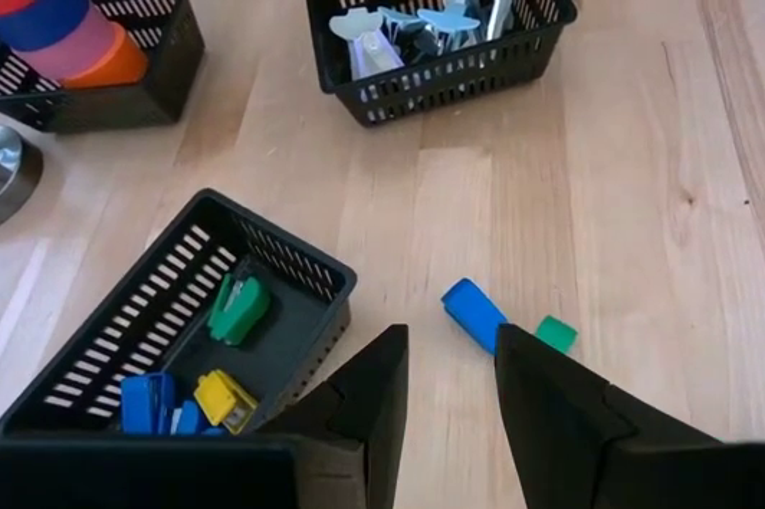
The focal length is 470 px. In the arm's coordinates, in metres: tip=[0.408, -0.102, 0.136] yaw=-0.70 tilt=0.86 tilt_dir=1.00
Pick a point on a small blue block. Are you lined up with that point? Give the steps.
Small blue block: at (470, 308)
Going straight down, the gripper lands at: (472, 437)
Error right in the picture ≈ 0.004 m
Error up in the picture ≈ 0.060 m
Picture right, in the arm's axes = (cos(yaw), sin(yaw)) = (cos(-0.70), sin(-0.70)) = (0.765, -0.644)
Picture up, in the arm's axes = (-sin(yaw), cos(yaw)) = (0.644, 0.765)
Move = error right * picture right + error up * picture up = 0.004 * (0.765, -0.644) + 0.060 * (0.644, 0.765) = (0.042, 0.043) m
Target = tip + move = (0.408, -0.102) + (0.042, 0.043) = (0.450, -0.059) m
Distance to move = sqrt(0.042^2 + 0.043^2) = 0.060 m
Lined up (within 0.02 m)? 0.060 >= 0.02, so no
